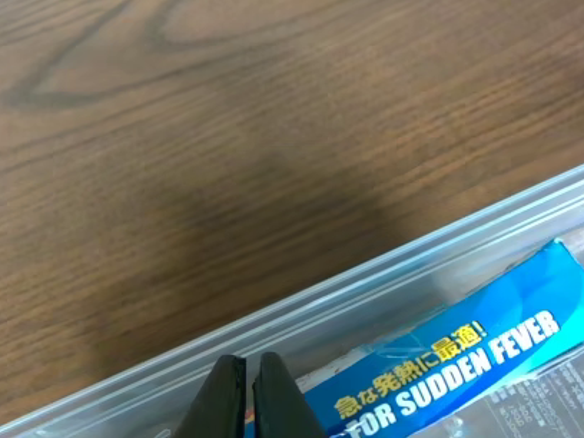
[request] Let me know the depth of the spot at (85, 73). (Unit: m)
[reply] 0.286 meters
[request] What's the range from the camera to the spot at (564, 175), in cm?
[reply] 25.5 centimeters
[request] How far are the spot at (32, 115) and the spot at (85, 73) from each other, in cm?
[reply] 4.3 centimeters
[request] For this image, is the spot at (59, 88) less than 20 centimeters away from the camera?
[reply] Nope
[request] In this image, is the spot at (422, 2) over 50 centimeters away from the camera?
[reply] Nope
